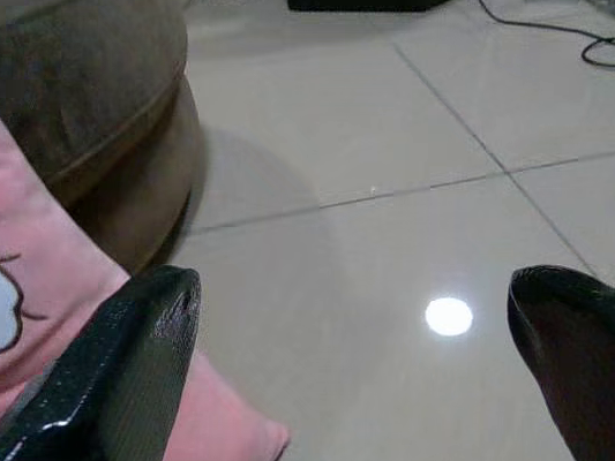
### Pixel <51, 345> and pixel <555, 227>: which of them is farther from the lens?
Pixel <555, 227> is more distant.

### Pixel <372, 240> and pixel <12, 214>: which of them is farther from the lens?
Pixel <372, 240> is more distant.

### Pixel <10, 167> and pixel <402, 58>: which of them is farther from the lens?
Pixel <402, 58> is more distant.

### What is the distance between the camera and pixel <199, 421>?
Somewhere near 14.3 inches.

### Could you work out the distance between pixel <199, 421> and pixel <372, 240>?
Approximately 13.7 inches.

### Pixel <402, 58> is how far from pixel <51, 345>?
Close to 37.4 inches.

